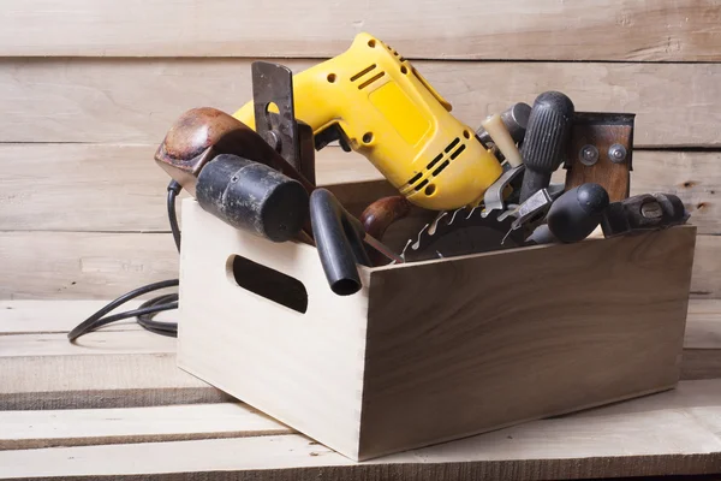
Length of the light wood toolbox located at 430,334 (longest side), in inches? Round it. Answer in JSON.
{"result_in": 17}
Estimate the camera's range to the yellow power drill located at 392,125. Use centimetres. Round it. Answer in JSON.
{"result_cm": 155}
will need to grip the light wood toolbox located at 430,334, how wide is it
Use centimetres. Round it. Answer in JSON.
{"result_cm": 23}
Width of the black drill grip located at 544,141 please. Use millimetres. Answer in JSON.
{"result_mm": 38}
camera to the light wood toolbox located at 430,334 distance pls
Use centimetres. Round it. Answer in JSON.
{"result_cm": 139}
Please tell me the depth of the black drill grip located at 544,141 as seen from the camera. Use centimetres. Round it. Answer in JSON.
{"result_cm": 151}
